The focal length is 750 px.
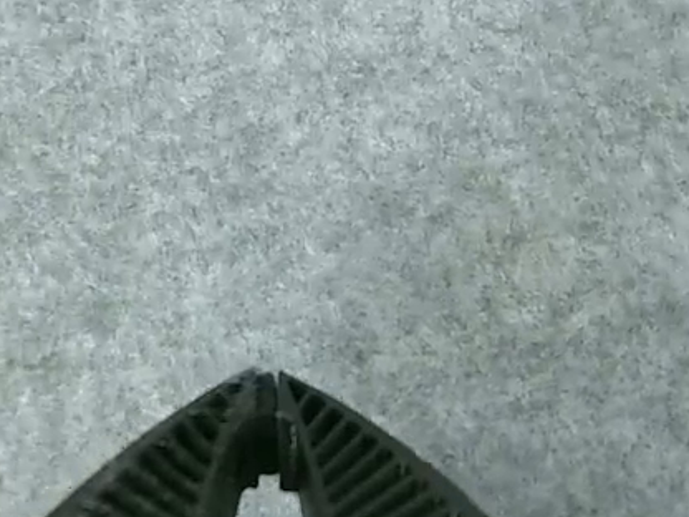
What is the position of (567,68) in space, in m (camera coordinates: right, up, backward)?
(0.054, 0.046, -0.188)

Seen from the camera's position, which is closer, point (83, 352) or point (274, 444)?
point (274, 444)

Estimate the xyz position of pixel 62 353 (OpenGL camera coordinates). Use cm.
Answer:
(-6.3, -2.1, -16.5)

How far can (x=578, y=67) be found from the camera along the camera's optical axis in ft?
0.616

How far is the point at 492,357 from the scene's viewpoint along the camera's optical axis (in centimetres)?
16.9

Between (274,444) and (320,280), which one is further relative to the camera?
(320,280)

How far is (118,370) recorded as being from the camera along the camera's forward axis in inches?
6.49

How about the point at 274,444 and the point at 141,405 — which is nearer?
the point at 274,444

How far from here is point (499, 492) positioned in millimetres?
163

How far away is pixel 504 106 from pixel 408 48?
1.07 inches

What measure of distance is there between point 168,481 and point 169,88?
0.355ft

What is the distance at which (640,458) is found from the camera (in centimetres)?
16.6

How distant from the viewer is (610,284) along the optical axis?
0.175 meters

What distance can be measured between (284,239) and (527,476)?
7.6 cm

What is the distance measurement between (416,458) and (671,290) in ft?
0.317

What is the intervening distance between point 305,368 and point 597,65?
10.3 centimetres

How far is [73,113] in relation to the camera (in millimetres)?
178

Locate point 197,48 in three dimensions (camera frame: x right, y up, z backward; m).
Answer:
(-0.035, 0.050, -0.184)

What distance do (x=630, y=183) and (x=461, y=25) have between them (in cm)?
5.6

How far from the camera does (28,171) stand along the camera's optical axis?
6.83 inches

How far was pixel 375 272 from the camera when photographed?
17.3 centimetres
